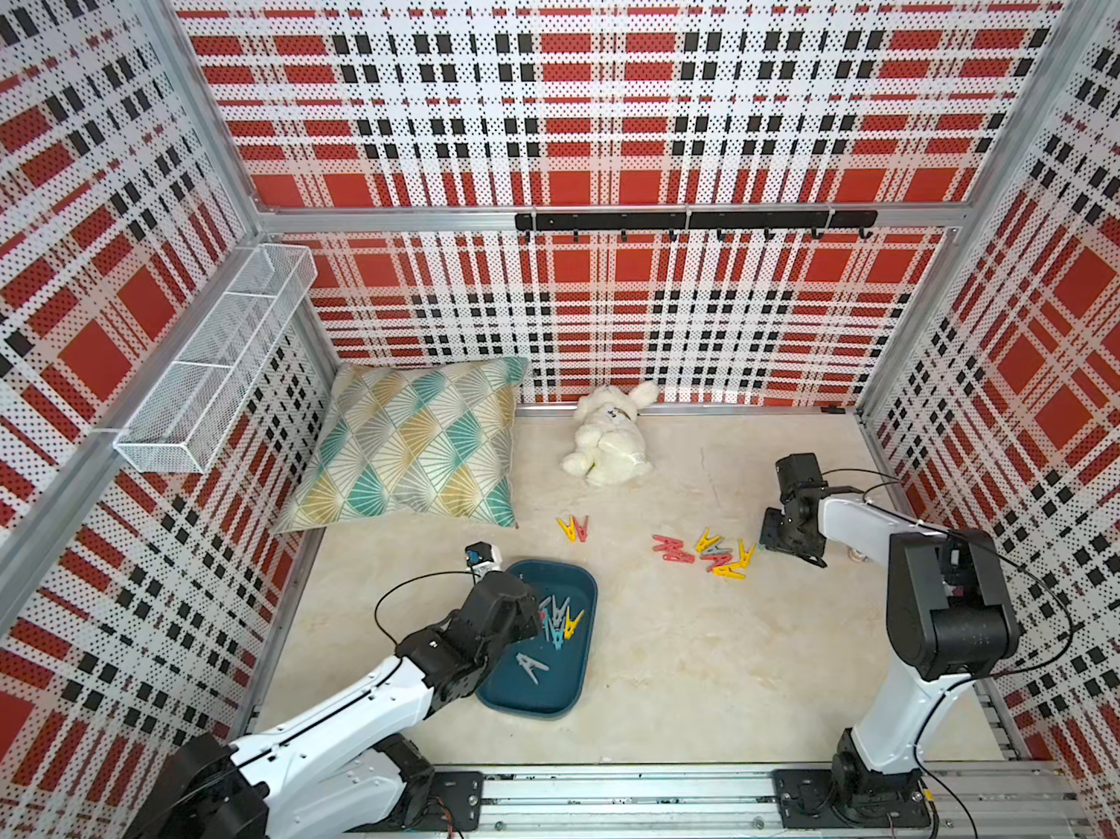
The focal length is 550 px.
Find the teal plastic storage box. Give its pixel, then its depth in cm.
(550, 677), 86.1 cm
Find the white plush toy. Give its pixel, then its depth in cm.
(609, 450), 104.6 cm
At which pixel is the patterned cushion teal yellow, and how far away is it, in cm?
(421, 439), 95.8 cm
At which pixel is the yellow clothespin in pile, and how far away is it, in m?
(722, 570), 0.971 m
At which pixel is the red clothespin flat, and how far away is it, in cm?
(673, 547), 100.5 cm
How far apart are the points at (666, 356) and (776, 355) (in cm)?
23.9
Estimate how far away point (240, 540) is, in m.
0.894
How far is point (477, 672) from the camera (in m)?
0.625
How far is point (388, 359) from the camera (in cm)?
119.3
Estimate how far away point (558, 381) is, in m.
1.255
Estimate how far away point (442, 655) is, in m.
0.604
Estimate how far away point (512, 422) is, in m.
1.097
